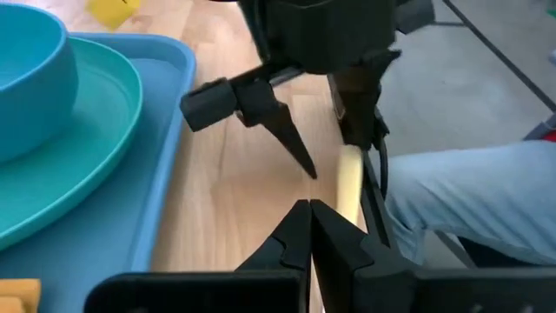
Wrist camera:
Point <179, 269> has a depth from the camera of 180 mm.
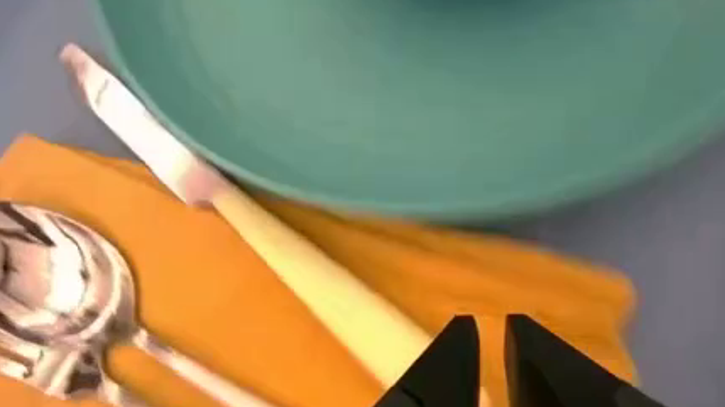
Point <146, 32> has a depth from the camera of 196 mm.
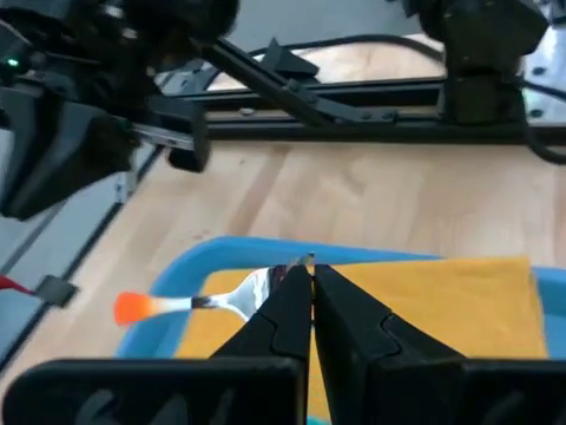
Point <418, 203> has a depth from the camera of 314 mm.
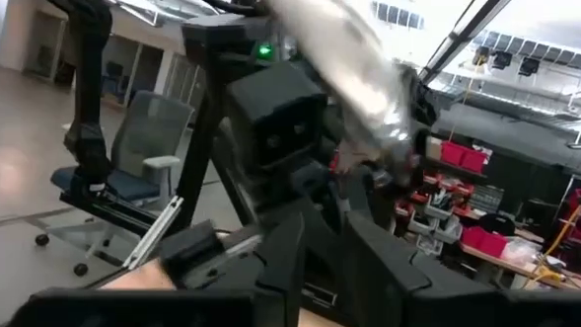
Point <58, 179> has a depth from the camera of 1766 mm.
